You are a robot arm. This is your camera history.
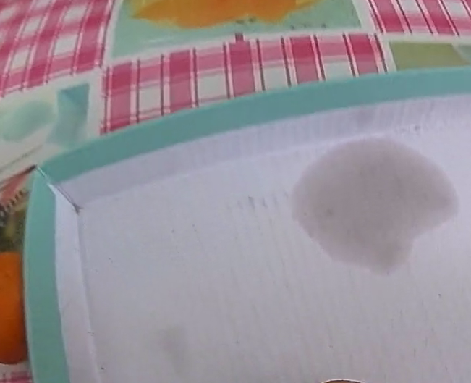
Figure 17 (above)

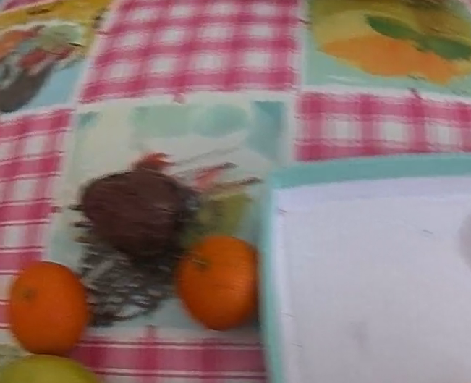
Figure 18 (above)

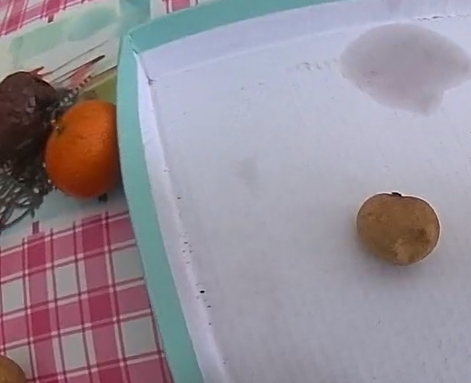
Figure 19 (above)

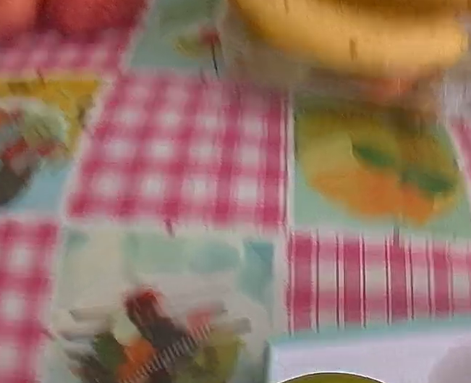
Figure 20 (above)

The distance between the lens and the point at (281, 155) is 26.0 cm.
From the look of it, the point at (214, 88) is 29.8 cm from the camera.
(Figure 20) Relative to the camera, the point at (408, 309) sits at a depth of 21.2 cm.
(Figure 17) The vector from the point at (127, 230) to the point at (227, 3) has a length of 11.9 cm.
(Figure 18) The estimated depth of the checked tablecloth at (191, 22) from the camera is 26.3 cm.
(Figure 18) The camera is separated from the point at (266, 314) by 14.5 cm.
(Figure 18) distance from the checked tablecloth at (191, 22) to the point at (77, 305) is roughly 17.9 cm
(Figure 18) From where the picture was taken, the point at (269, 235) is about 15.9 cm away.
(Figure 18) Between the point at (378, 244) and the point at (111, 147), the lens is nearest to the point at (378, 244).
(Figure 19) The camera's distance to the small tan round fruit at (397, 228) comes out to 12.8 cm.
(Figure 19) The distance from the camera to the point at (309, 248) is 14.6 cm.
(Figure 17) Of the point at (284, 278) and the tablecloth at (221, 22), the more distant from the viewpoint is the tablecloth at (221, 22).
